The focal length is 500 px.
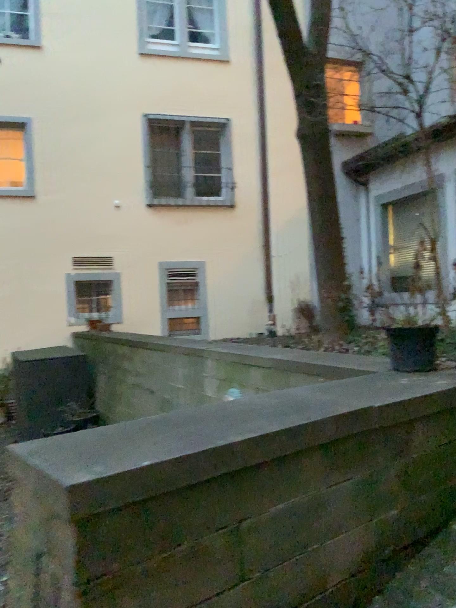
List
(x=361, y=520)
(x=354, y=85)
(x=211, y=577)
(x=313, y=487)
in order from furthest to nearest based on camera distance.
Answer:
(x=354, y=85) > (x=361, y=520) > (x=313, y=487) > (x=211, y=577)

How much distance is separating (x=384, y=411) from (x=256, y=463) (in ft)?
2.03

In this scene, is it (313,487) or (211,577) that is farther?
(313,487)

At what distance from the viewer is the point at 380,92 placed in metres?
4.53

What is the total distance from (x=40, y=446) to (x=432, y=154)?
4.33 meters

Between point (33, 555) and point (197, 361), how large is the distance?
311 cm

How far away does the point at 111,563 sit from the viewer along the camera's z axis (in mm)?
1170

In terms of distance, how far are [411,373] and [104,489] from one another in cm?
177

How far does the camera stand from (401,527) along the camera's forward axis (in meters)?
1.87

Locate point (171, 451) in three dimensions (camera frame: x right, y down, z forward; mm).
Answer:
(-142, 390, 1270)

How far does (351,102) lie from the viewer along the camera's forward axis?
4523mm

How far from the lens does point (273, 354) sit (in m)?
3.51

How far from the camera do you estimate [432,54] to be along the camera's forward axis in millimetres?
4094

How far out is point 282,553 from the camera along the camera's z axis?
4.89ft

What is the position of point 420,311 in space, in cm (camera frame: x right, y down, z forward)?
(100, 7, 258)

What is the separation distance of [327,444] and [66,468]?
0.86 metres

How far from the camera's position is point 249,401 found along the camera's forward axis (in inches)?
73.2

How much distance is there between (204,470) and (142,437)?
21 centimetres

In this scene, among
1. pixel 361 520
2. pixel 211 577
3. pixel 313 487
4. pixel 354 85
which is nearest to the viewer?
pixel 211 577

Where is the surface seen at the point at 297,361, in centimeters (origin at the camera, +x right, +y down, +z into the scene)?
(45, 41, 320)

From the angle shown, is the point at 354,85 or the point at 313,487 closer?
the point at 313,487

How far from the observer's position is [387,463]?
1832 mm
